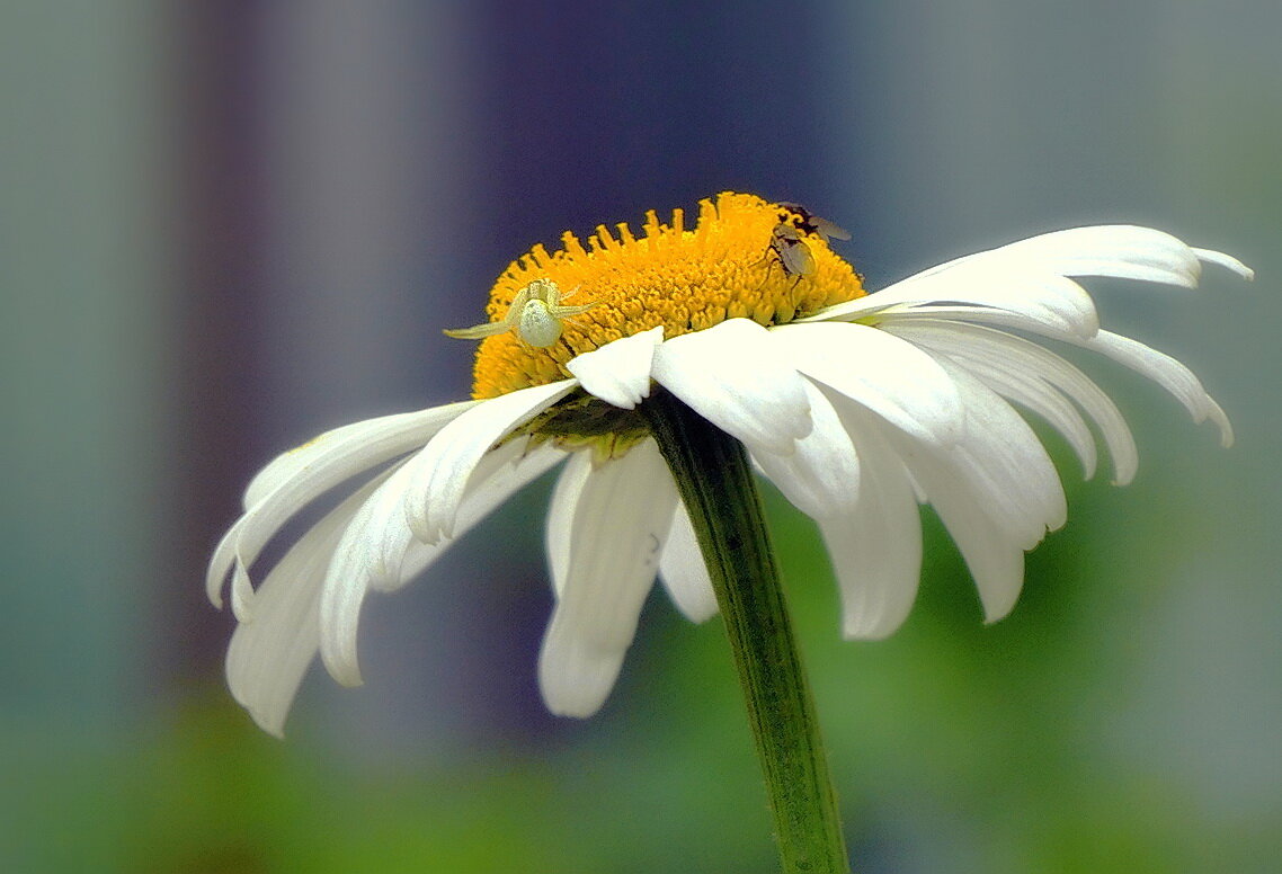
How far is the white crab spider at <528, 317> from me, looking through this camera?
(A) 222 millimeters
(B) 115 millimeters
B
